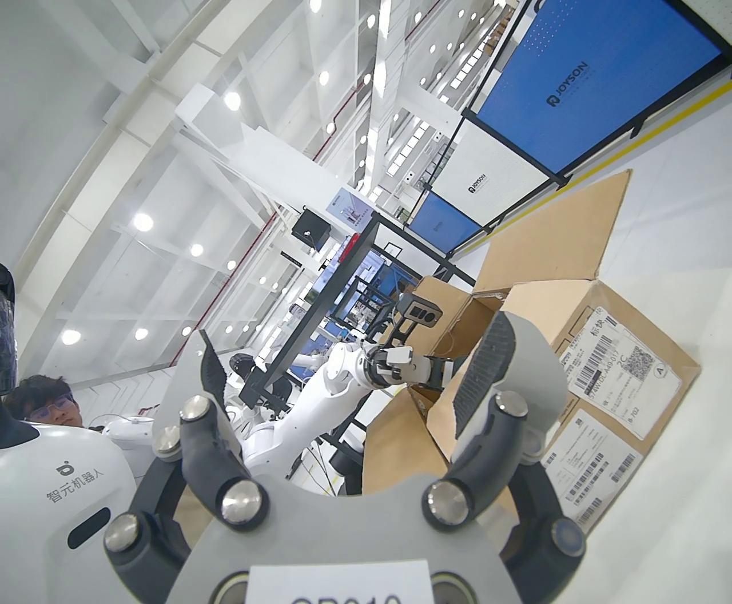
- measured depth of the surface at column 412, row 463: 33.9 cm.
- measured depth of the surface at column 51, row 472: 31.9 cm.
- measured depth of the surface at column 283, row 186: 385.1 cm.
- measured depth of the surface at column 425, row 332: 59.3 cm.
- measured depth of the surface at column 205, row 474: 6.8 cm.
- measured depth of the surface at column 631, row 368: 25.7 cm.
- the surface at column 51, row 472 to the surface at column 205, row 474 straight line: 44.9 cm.
